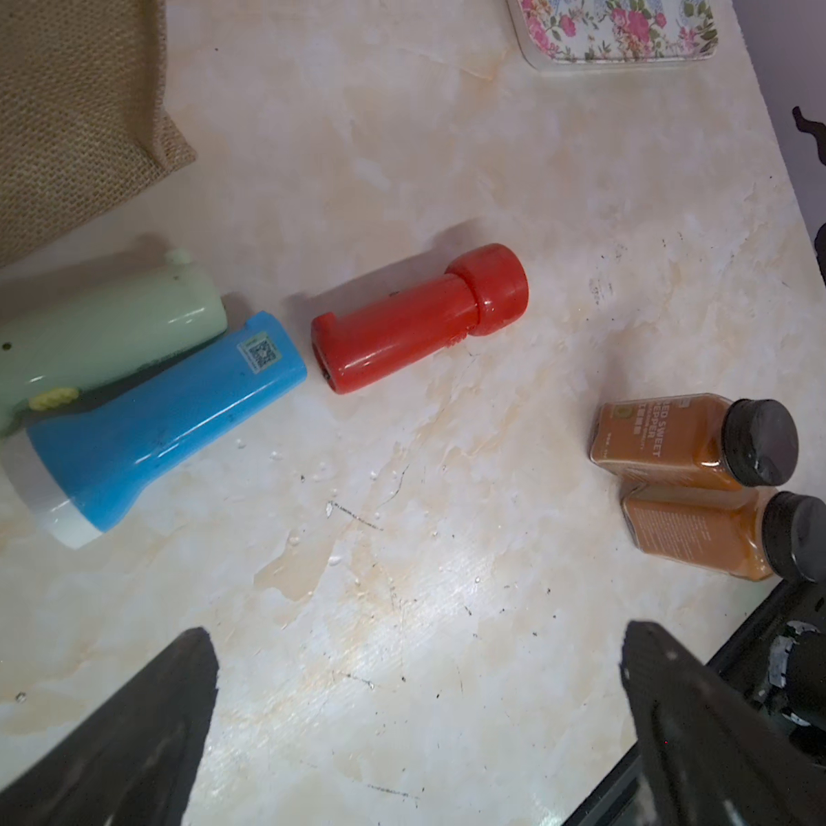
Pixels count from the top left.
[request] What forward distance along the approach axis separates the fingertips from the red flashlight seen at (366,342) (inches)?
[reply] Looks like 6.1 in.
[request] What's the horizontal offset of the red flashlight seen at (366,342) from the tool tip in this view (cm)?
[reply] Probably 2.4 cm to the left.
